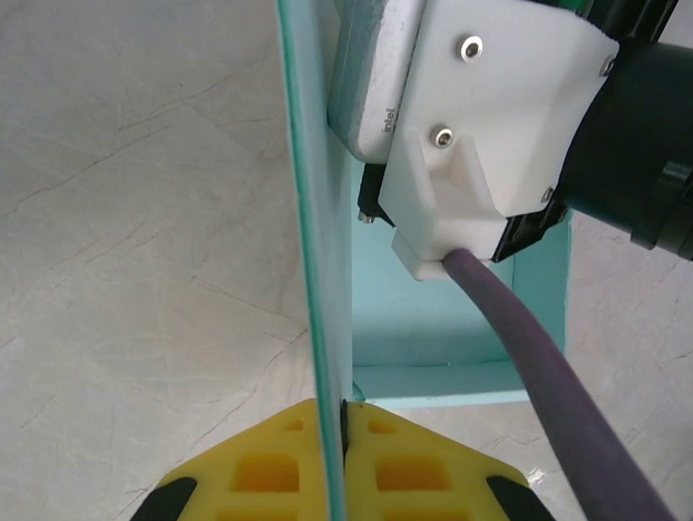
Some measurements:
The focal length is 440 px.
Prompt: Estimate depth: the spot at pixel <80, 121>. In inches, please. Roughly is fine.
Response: 7 in

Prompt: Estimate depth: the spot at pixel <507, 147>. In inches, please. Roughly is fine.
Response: 5 in

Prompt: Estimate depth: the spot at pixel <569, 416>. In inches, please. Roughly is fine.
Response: 2 in

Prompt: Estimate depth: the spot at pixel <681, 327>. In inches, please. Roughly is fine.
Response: 13 in

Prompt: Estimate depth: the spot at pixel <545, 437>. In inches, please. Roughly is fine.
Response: 11 in

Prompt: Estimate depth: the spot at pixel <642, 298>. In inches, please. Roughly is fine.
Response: 12 in

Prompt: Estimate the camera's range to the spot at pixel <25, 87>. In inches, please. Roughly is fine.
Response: 6 in

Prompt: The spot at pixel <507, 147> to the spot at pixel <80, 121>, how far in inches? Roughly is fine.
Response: 6 in

